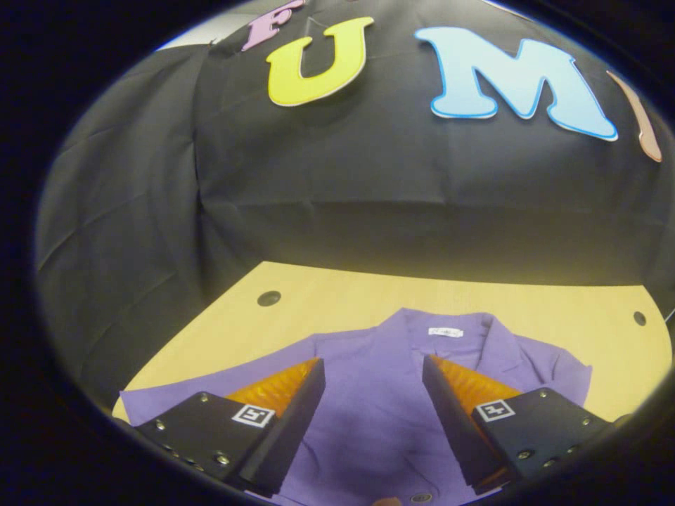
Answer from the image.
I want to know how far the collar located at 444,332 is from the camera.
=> It's about 29.1 centimetres away.
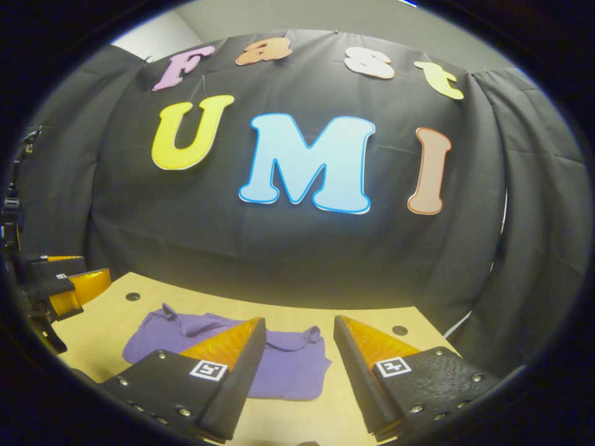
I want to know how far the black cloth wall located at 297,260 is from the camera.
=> It's about 54.5 centimetres away.
